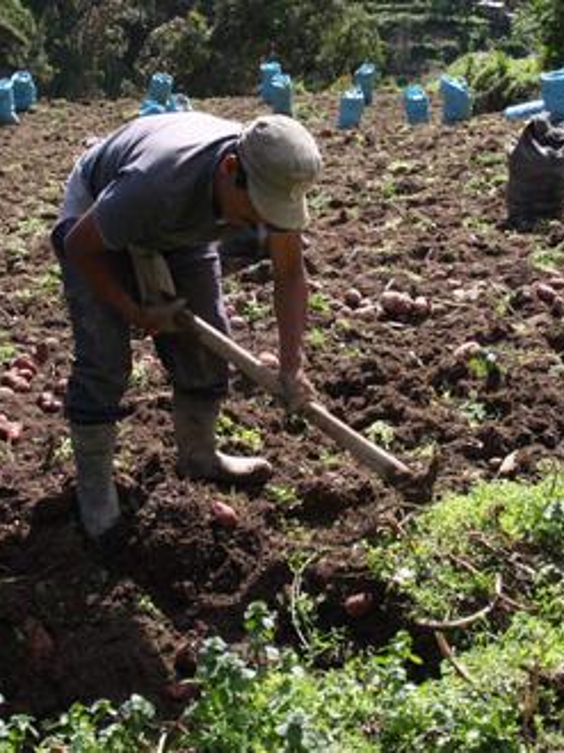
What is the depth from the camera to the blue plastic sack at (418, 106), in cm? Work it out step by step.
Edges: (416, 83), (417, 125)
Real size parallel to the image plane ≈ 39.1 cm
Size in the image = √((417 − 416)² + (125 − 83)²) = 42 px
Focal length ≈ 1230 px
Depth = focal length × real size / size in the image = 1230 × 39.1 / 42 = 1145.1 cm
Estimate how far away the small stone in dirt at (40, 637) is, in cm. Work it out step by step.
Edges: (29, 617), (45, 661)
Real size parallel to the image plane ≈ 13.4 cm
Size in the image = √((45 − 29)² + (661 − 617)²) = 47 px
Depth = focal length × real size / size in the image = 1230 × 13.4 / 47 = 350.7 cm
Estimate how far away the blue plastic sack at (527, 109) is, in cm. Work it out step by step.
Edges: (504, 115), (544, 105)
Real size parallel to the image plane ≈ 34.8 cm
Size in the image = √((544 − 504)² + (115 − 105)²) = 41 px
Depth = focal length × real size / size in the image = 1230 × 34.8 / 41 = 1044.0 cm
